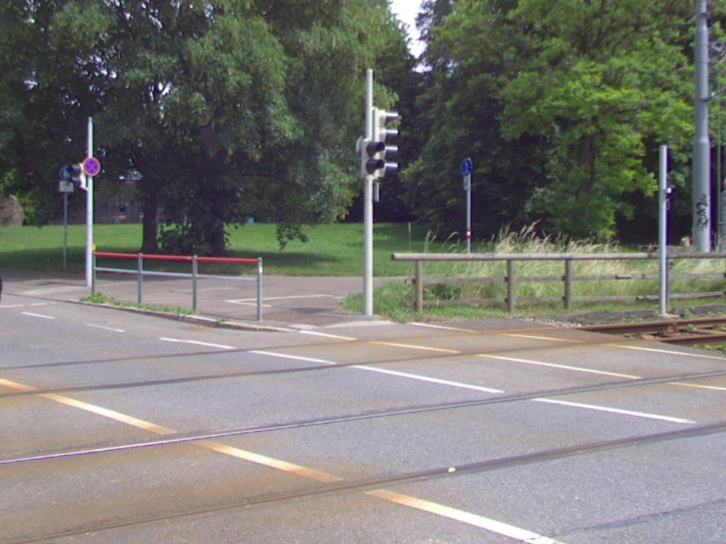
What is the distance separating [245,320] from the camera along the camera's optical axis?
10.2 meters

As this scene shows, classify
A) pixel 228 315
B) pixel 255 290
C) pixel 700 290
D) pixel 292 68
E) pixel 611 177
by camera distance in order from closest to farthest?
1. pixel 228 315
2. pixel 255 290
3. pixel 700 290
4. pixel 292 68
5. pixel 611 177

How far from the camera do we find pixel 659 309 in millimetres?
13077

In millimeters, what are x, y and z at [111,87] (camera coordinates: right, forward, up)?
(-7669, 21189, 5453)

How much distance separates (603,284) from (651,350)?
6.96 meters

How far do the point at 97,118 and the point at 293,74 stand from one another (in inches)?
258

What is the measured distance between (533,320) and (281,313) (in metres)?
3.69

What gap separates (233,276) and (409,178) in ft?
103

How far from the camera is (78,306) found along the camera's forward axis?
11312 millimetres

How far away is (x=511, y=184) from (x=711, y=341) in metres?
26.0

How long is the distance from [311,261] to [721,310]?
10.0 m

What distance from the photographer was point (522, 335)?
9.46 meters

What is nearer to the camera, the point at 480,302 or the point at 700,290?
the point at 480,302

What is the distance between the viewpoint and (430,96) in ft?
147

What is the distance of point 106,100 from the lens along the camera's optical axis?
69.7 ft

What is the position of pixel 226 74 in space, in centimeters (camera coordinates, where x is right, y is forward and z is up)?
(-320, 1664, 451)

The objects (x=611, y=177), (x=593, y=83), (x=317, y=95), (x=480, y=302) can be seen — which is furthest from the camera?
(x=611, y=177)

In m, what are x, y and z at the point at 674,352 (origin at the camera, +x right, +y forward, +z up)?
(3.36, 8.56, -0.84)

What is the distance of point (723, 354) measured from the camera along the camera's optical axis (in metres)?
8.79

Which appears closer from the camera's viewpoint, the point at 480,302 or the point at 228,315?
the point at 228,315

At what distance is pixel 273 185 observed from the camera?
26.3 meters

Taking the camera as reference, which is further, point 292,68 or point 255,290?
point 292,68

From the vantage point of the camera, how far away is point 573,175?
3010 cm
